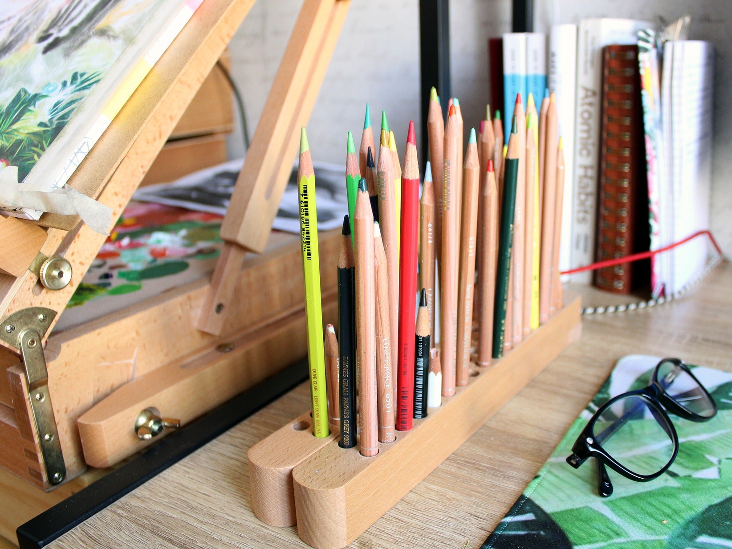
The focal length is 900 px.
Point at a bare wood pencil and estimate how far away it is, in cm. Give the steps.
Position in the image: (365, 322)
Edge pixels: (362, 178), (367, 455)
Span in pixels = √((367 - 362)² + (455 - 178)²) = 277 px
Actual span ≈ 14.6 cm
Depth = focal length · actual span / span in pixels = 900 · 14.6 / 277 = 47.4 cm
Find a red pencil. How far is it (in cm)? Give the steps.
Position in the image: (409, 282)
Edge pixels: (404, 429), (412, 124)
Span in pixels = √((412 - 404)² + (429 - 124)²) = 305 px
Actual span ≈ 17.0 cm
Depth = focal length · actual span / span in pixels = 900 · 17.0 / 305 = 50.2 cm
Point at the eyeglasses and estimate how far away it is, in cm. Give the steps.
Position in the image: (644, 425)
Edge pixels: (573, 466), (698, 380)
Span in pixels = √((698 - 573)² + (466 - 380)²) = 152 px
Actual span ≈ 9.7 cm
Depth = focal length · actual span / span in pixels = 900 · 9.7 / 152 = 57.4 cm
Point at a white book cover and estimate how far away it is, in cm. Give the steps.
Position in the image: (589, 128)
Edge pixels: (576, 280), (601, 18)
Span in pixels = √((601 - 576)² + (280 - 18)²) = 263 px
Actual span ≈ 23.7 cm
Depth = focal length · actual span / span in pixels = 900 · 23.7 / 263 = 81.1 cm
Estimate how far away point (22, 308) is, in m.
0.51
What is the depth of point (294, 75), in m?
0.61
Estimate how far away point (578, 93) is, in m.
0.81
